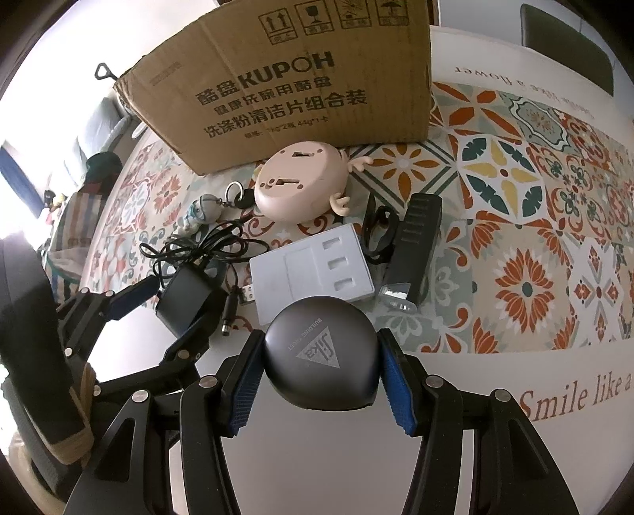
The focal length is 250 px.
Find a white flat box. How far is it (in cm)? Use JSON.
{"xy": [314, 269], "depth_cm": 15.1}
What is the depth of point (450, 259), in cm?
14.6
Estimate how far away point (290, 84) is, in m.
0.129
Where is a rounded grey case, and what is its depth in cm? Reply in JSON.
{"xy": [320, 353], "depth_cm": 9.8}
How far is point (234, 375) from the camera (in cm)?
7.9
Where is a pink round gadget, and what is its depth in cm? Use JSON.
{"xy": [300, 182], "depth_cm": 15.0}
